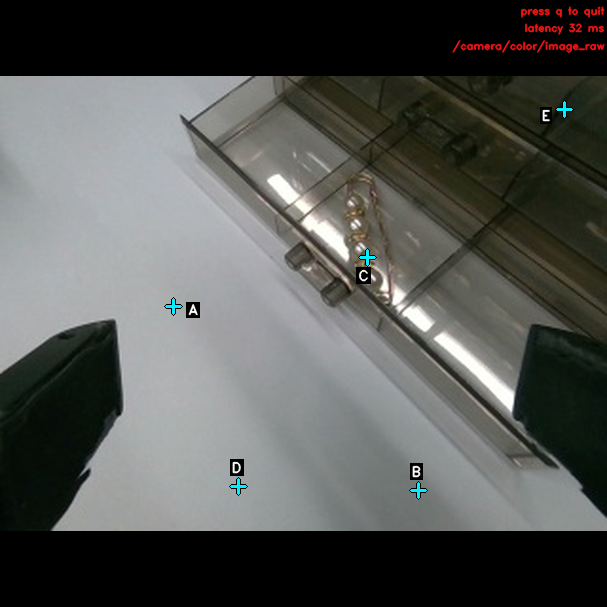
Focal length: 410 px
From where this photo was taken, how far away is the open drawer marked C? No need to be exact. 8 inches
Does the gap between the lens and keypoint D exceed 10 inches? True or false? false
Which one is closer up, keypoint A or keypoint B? keypoint B
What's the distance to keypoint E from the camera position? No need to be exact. 5 inches
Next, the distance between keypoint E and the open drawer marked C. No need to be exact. 4 inches
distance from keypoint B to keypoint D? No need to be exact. 3 inches
